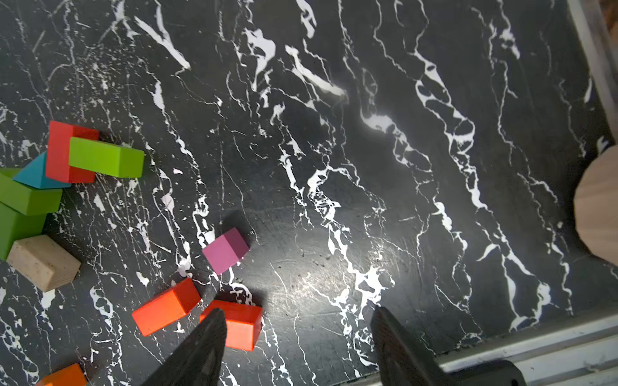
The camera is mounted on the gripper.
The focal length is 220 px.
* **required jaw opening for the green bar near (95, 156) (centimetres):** 3.0
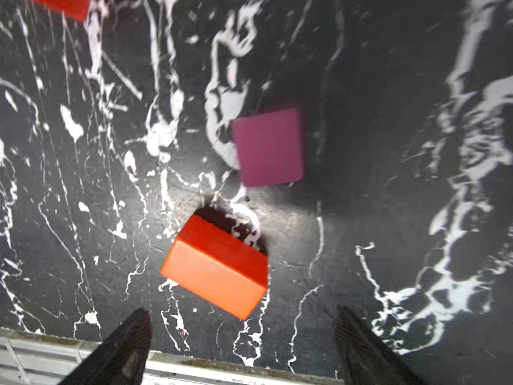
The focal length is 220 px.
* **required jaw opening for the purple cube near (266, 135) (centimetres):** 2.9
